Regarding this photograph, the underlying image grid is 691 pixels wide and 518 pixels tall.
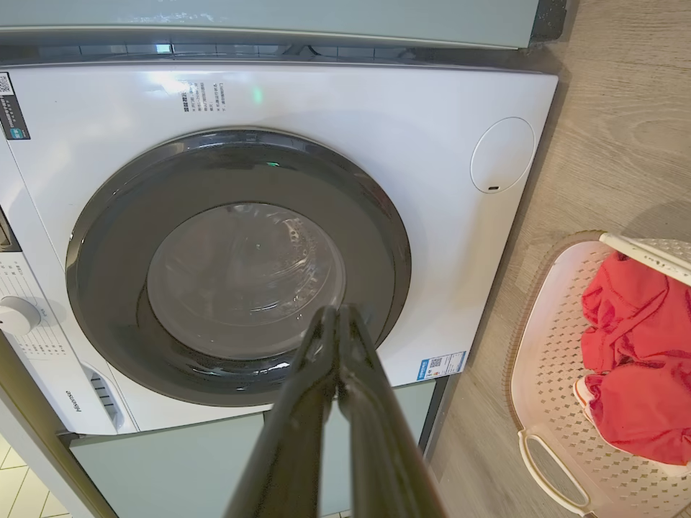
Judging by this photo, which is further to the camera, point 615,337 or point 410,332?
point 410,332

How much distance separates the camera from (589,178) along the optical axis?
0.51 metres

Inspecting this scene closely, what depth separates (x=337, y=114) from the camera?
45.8 cm

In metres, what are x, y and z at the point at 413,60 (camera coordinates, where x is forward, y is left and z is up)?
(0.475, -0.090, 0.267)

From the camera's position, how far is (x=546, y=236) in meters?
0.60

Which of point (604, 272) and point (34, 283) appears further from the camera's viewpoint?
point (34, 283)

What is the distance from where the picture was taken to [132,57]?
390 millimetres

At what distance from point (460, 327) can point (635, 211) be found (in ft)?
1.22

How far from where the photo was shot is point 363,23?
42.7 cm

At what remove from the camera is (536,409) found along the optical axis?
1.625 ft

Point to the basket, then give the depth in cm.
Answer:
[548, 373], 50.4 cm

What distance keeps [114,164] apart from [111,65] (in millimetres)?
110

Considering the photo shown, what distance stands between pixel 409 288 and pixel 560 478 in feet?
1.10

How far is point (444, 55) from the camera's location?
19.30 inches

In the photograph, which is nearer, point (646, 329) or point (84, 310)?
point (646, 329)

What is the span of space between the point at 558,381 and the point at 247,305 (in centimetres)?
48.6

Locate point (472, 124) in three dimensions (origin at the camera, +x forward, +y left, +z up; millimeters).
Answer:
(513, -181, 193)

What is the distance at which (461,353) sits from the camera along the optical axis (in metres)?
0.78
